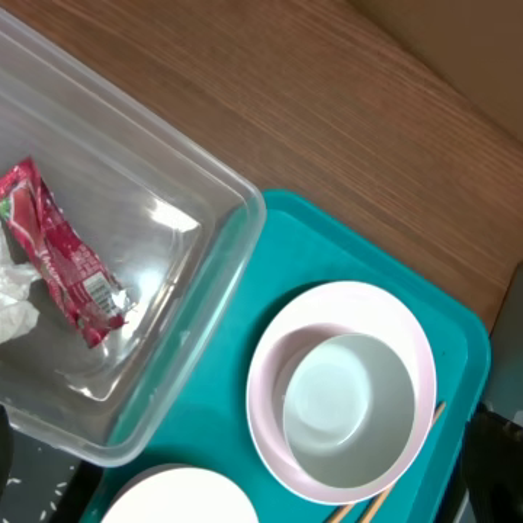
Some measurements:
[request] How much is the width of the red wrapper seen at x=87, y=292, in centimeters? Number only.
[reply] 3.4
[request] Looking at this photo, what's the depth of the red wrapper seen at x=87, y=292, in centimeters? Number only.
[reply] 33.8
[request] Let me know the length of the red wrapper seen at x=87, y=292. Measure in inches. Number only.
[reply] 5.0
